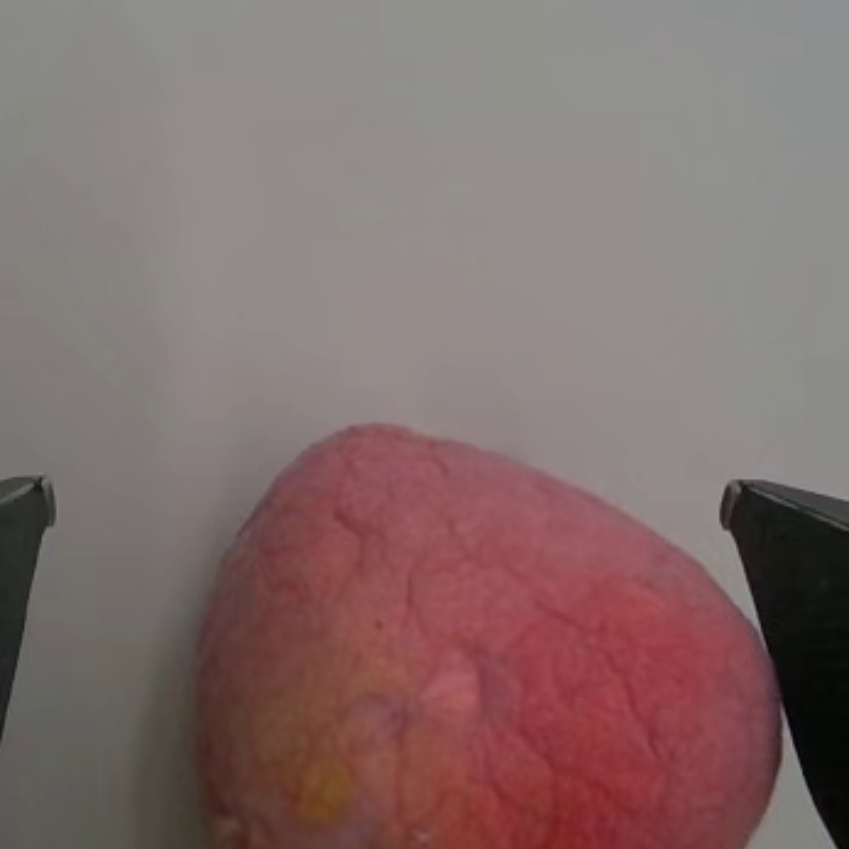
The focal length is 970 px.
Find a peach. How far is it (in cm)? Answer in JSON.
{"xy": [488, 710], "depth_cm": 7.5}
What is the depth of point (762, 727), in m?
0.08
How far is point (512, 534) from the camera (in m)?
0.09
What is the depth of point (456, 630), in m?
0.08
